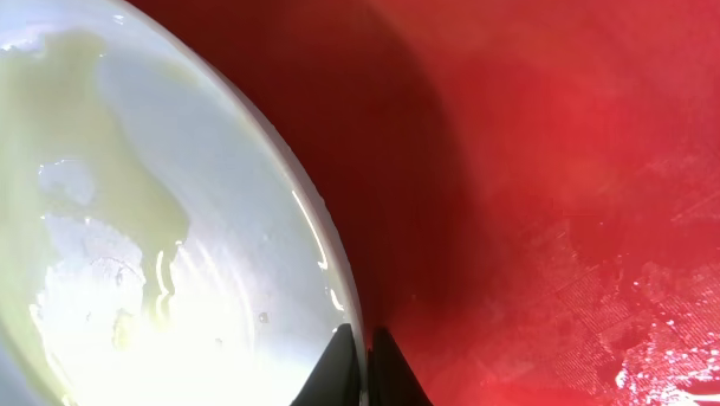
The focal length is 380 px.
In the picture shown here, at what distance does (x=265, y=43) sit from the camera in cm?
9.2

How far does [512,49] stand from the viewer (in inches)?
2.95

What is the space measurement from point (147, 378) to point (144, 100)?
0.309ft

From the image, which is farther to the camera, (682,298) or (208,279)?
(208,279)

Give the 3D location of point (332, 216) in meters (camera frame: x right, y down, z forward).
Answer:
(-0.007, 0.003, 0.097)

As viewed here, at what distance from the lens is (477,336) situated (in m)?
0.092

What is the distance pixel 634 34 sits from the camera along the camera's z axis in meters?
0.068

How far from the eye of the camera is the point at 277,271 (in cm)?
10.2

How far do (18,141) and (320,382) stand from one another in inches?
5.03

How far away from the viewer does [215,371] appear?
0.120 meters

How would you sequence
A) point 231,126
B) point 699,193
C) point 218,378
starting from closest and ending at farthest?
point 699,193 < point 231,126 < point 218,378

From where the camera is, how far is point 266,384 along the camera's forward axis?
0.375 feet

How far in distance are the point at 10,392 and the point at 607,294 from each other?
219 millimetres

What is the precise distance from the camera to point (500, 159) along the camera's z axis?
8.1 centimetres

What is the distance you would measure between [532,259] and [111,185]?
116mm

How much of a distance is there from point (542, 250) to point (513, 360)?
0.094 feet

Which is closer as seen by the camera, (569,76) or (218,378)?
(569,76)

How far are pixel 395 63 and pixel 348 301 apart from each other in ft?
0.190

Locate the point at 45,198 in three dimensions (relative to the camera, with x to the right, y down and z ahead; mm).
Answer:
(-103, -2, 125)

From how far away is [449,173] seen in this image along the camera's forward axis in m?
0.085

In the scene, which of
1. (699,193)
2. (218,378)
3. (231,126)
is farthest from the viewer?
(218,378)

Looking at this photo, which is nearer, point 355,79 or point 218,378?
point 355,79

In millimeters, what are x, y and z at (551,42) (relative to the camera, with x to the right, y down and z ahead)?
(37, -31, 72)
